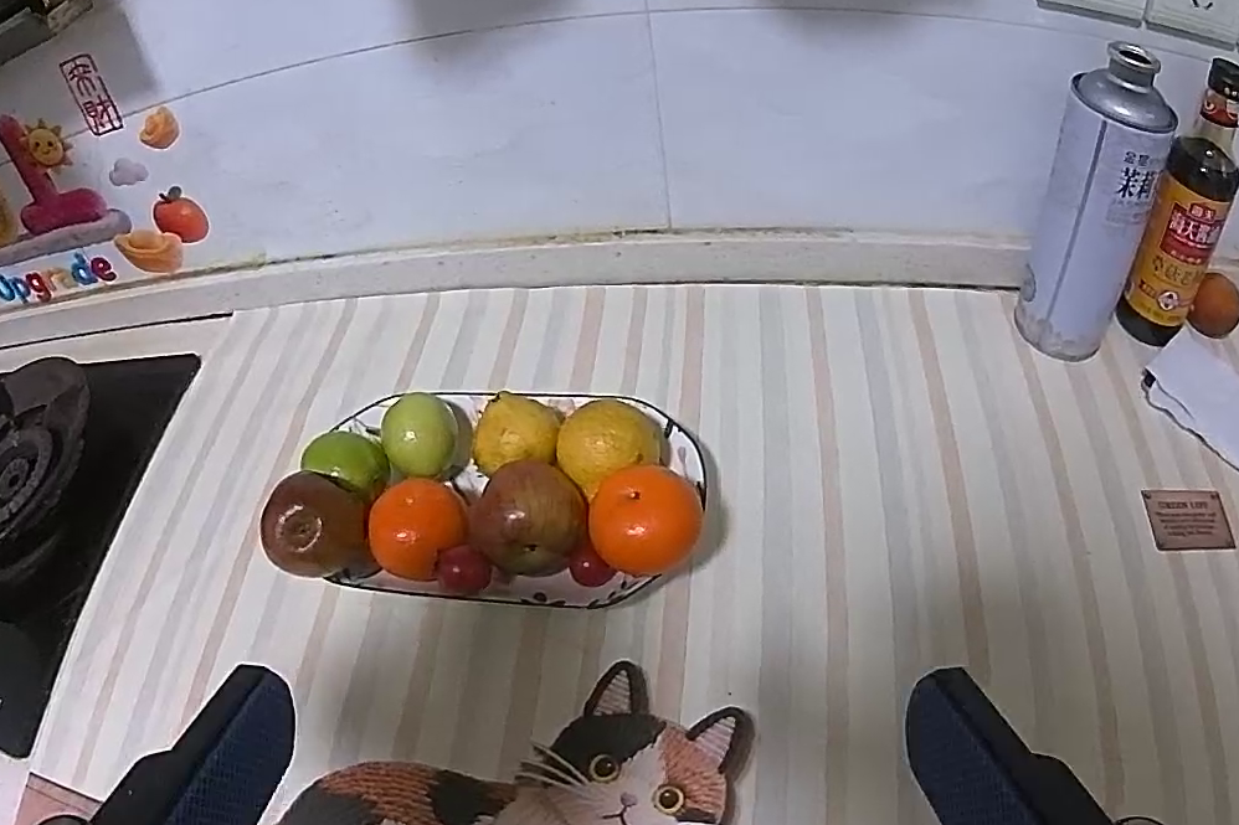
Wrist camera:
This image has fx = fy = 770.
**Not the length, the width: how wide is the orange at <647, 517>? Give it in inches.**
2.4 in

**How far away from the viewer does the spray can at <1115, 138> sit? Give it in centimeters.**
37.3 cm

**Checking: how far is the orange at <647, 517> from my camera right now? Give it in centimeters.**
40.5 cm

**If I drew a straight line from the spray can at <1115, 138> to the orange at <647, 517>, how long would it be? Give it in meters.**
0.382 m

